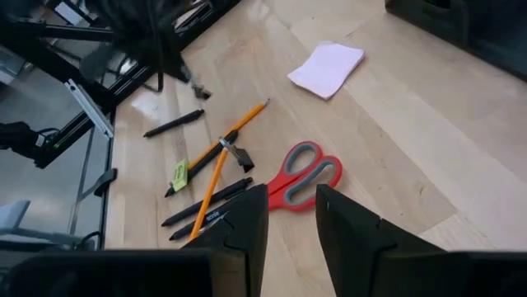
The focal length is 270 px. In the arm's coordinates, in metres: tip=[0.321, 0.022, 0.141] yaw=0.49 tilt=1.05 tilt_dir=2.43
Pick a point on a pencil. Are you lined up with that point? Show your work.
Pencil: at (198, 219)
Going straight down, the gripper lands at: (374, 259)
Gap right in the image ≈ -0.185 m
Gap up in the image ≈ 0.060 m
Image right, in the arm's axes = (cos(yaw), sin(yaw)) = (cos(0.49), sin(0.49)) = (0.882, 0.471)
Image up, in the arm's axes = (-sin(yaw), cos(yaw)) = (-0.471, 0.882)
Move = gap right · image right + gap up · image up = -0.185 · (0.882, 0.471) + 0.060 · (-0.471, 0.882) = (-0.191, -0.034) m
New position = tip + move = (0.321, 0.022) + (-0.191, -0.034) = (0.130, -0.012) m
Distance to move = √((-0.191)² + (-0.034)²) = 0.194 m
Lined up (within 0.02 m)? 0.194 ≥ 0.02, so no
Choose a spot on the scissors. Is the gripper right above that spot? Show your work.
Scissors: at (290, 181)
Going straight down, the gripper lands at: (374, 259)
Gap right in the image ≈ -0.066 m
Gap up in the image ≈ 0.082 m
Image right, in the arm's axes = (cos(yaw), sin(yaw)) = (cos(0.49), sin(0.49)) = (0.882, 0.471)
Image up, in the arm's axes = (-sin(yaw), cos(yaw)) = (-0.471, 0.882)
Move = gap right · image right + gap up · image up = -0.066 · (0.882, 0.471) + 0.082 · (-0.471, 0.882) = (-0.097, 0.041) m
New position = tip + move = (0.321, 0.022) + (-0.097, 0.041) = (0.224, 0.063) m
Distance to move = √((-0.097)² + 0.041²) = 0.105 m
Lined up (within 0.02 m)? 0.105 ≥ 0.02, so no
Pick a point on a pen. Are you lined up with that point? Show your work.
Pen: at (236, 188)
Going straight down, the gripper lands at: (374, 259)
Gap right in the image ≈ -0.137 m
Gap up in the image ≈ 0.092 m
Image right, in the arm's axes = (cos(yaw), sin(yaw)) = (cos(0.49), sin(0.49)) = (0.882, 0.471)
Image up, in the arm's axes = (-sin(yaw), cos(yaw)) = (-0.471, 0.882)
Move = gap right · image right + gap up · image up = -0.137 · (0.882, 0.471) + 0.092 · (-0.471, 0.882) = (-0.164, 0.017) m
New position = tip + move = (0.321, 0.022) + (-0.164, 0.017) = (0.157, 0.039) m
Distance to move = √((-0.164)² + 0.017²) = 0.165 m
Lined up (within 0.02 m)? 0.165 ≥ 0.02, so no
